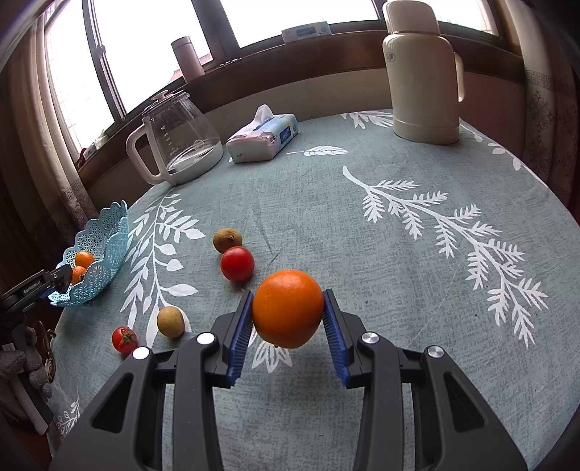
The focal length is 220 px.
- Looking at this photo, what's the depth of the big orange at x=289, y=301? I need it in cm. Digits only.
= 10.0
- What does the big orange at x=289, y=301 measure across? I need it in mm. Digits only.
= 34
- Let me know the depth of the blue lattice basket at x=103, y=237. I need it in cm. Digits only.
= 32.1
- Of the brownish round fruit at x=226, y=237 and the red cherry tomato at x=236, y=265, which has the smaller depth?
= red cherry tomato
